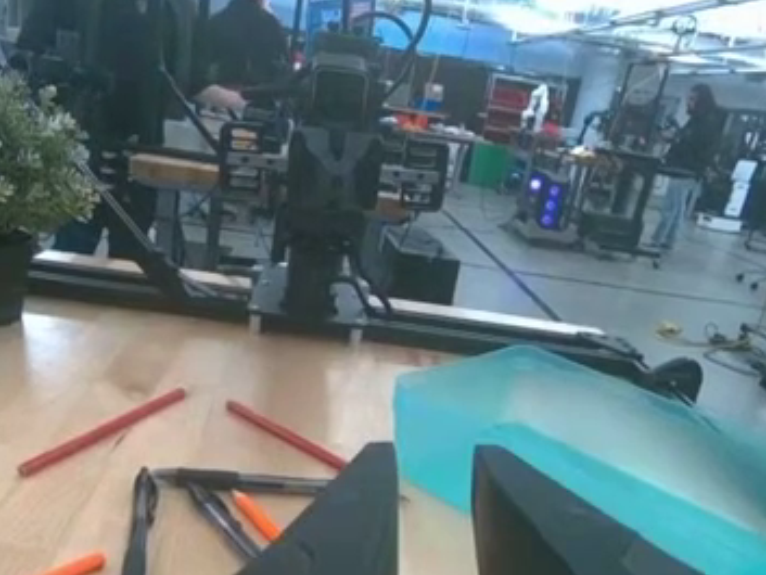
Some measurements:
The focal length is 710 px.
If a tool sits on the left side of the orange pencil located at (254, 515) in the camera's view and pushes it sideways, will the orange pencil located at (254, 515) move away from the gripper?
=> No.
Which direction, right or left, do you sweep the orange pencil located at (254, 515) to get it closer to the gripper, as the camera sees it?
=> Right.
